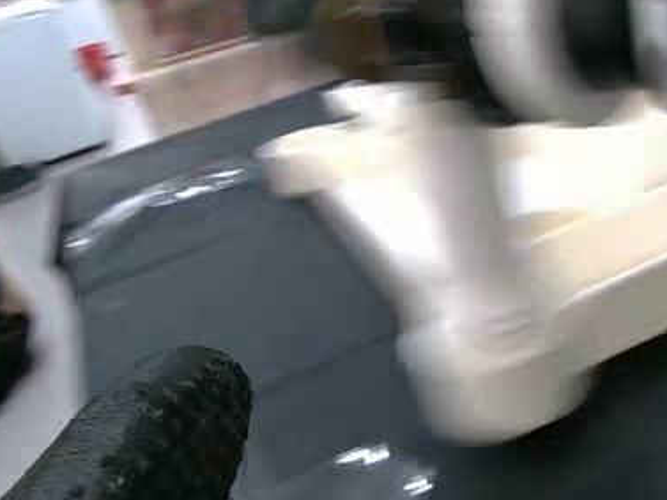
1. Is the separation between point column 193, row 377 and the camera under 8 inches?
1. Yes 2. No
1
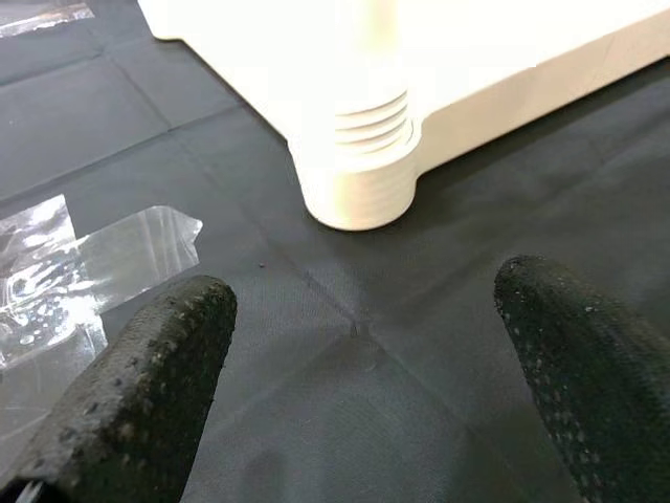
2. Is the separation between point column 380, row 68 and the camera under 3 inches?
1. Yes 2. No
2
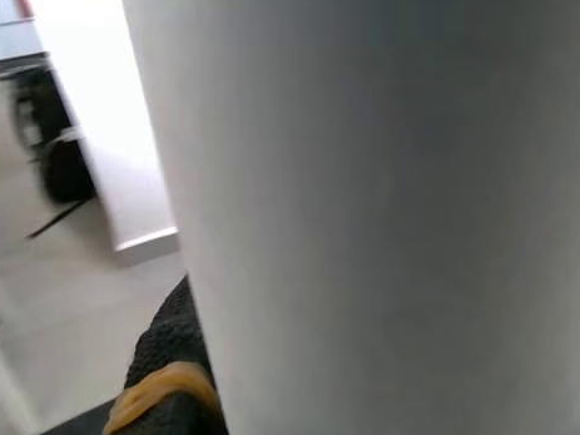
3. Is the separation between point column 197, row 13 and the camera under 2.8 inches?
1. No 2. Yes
2
